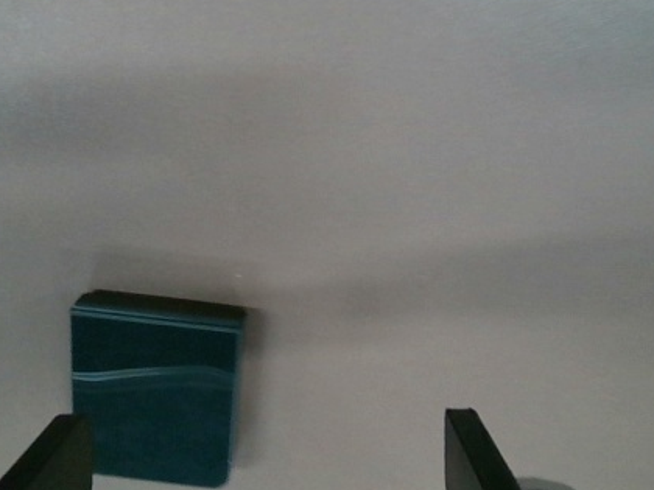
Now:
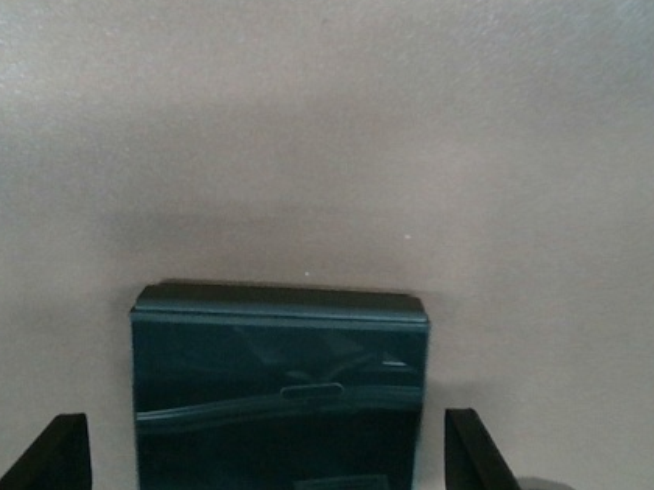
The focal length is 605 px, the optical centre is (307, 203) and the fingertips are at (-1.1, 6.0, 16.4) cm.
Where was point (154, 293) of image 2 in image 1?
[86, 299]
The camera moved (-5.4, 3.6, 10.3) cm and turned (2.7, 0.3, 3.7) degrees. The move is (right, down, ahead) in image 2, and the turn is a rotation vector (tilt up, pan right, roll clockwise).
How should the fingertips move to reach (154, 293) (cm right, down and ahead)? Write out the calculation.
In image 1: (86, 299)
Lens distortion: small
Without the rotation = (86, 299) rotated by (-2.7, -0.3, -3.7) degrees = (88, 343)
Disparity in x = 88 - 154 = -66 px
Pixels from centre = 88 - 307 = -219 px
Depth = (focal length · move right - pixels from centre · move ahead) / disparity = (605 · (-5.4) - (-219) · 10.3) / (-66) = (-3267 - (-2255.7)) / (-66) = -1011.3 / (-66) = 15.3 cm
Right of the camera = (x - centre x) · depth / focal length = (154 - 307) · 15.3 / 605 = -3.9 cm
Down from the camera = (y - centre y) · depth / focal length = (293 - 203) · 15.3 / 605 = 2.3 cm
From the fingertips = (right, down, depth) - fingertips = (-3.9, 2.3, 15.3) - (-1.1, 6.0, 16.4) = (-2.8, -3.7, -1.1) cm
Between the fingers? no
